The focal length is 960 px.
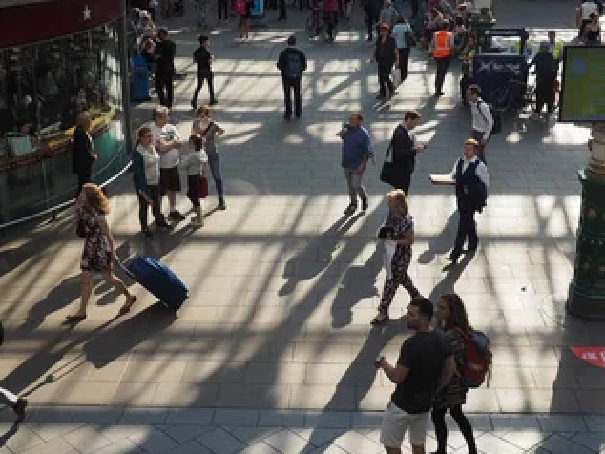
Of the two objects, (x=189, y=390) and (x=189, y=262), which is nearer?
(x=189, y=390)

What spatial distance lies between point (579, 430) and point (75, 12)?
7.81 m

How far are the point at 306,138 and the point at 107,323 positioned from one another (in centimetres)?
688

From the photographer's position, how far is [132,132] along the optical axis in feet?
48.9

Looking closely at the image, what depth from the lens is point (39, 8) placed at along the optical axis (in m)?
11.1

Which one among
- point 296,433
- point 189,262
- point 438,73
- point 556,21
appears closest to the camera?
point 296,433

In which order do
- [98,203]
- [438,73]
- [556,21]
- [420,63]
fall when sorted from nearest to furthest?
[98,203] < [438,73] < [420,63] < [556,21]

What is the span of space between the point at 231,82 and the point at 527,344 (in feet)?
38.6

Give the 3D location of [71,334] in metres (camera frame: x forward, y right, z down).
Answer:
(9.14, -2.18, 1.01)

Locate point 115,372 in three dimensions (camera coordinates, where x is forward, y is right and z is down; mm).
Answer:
(8445, -1627, 1268)

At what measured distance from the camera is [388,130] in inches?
621

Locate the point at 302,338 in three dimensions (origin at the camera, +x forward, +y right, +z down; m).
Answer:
(9.02, 0.00, 1.04)

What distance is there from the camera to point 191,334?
912 centimetres

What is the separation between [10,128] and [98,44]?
206 cm

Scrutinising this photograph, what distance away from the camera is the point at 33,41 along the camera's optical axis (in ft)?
36.8

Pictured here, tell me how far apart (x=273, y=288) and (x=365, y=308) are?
3.46 ft

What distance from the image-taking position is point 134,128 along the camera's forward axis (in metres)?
15.7

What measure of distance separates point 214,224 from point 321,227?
1336mm

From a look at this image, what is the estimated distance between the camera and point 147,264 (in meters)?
9.30

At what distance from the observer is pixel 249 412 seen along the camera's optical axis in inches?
308

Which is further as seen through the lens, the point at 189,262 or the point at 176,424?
the point at 189,262

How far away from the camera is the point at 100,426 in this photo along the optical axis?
765 cm

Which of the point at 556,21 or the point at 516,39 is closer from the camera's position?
the point at 516,39
